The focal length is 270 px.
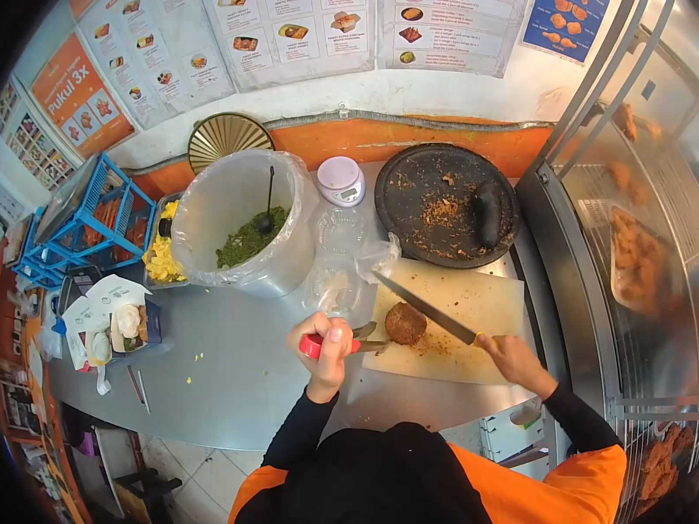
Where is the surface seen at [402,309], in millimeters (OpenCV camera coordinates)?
(106, 94, 525)

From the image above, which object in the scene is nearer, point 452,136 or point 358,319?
point 358,319

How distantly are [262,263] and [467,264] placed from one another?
1.313ft

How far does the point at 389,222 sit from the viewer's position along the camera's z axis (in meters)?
0.573

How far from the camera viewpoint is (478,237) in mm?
553

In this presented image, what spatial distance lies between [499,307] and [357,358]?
1.088ft

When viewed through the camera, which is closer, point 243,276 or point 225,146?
point 243,276

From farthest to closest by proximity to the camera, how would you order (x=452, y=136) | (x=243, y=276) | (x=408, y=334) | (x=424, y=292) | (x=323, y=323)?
(x=452, y=136) → (x=424, y=292) → (x=408, y=334) → (x=243, y=276) → (x=323, y=323)

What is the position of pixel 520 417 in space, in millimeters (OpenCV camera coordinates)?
(724, 685, 849)

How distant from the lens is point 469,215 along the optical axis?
1.971 ft

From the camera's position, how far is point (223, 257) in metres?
0.565

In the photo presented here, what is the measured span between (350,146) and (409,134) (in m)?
0.162

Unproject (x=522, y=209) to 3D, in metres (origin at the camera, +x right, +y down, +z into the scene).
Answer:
(0.444, -0.138, 0.582)

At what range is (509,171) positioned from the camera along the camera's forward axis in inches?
30.26

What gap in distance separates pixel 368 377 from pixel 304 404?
0.213 meters

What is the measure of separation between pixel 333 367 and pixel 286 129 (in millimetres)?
574

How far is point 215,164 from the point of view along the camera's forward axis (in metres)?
0.462

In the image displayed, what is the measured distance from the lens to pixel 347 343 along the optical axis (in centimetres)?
29.6

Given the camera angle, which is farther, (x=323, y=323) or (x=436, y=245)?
(x=436, y=245)

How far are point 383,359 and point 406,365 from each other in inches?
1.88

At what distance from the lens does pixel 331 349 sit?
252 millimetres

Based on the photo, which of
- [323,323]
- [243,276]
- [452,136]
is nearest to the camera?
[323,323]

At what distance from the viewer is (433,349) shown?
510 mm
